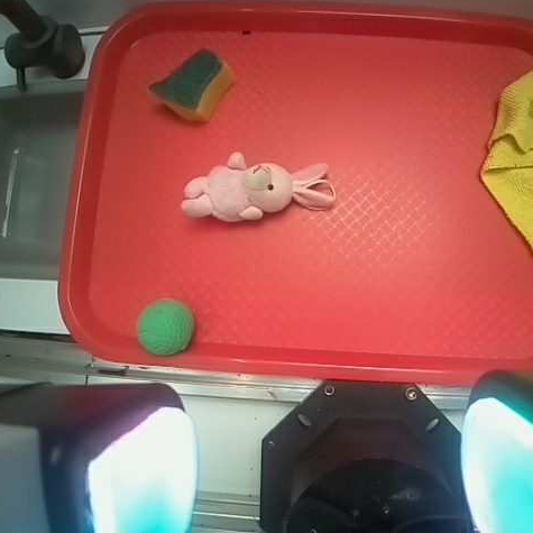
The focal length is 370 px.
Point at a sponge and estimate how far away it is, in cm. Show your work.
Position in the image: (191, 85)
Edges: (172, 109), (222, 59)
Size in the image = √((222 − 172)² + (109 − 59)²) = 71 px
Physical size ≈ 5.6 cm
Depth = focal length × physical size / size in the image = 370 × 5.6 / 71 = 29.2 cm
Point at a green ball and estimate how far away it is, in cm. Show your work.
Position in the image: (165, 327)
Edges: (137, 327), (194, 327)
Size in the image = 194 − 137 = 57 px
Physical size ≈ 4.0 cm
Depth = focal length × physical size / size in the image = 370 × 4.0 / 57 = 26.0 cm
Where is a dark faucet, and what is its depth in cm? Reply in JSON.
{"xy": [27, 40], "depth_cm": 28.9}
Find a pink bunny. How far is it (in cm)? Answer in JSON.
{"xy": [254, 191], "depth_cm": 26.5}
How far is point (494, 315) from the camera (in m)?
0.29
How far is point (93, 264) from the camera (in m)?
0.30
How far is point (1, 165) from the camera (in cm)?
31.4
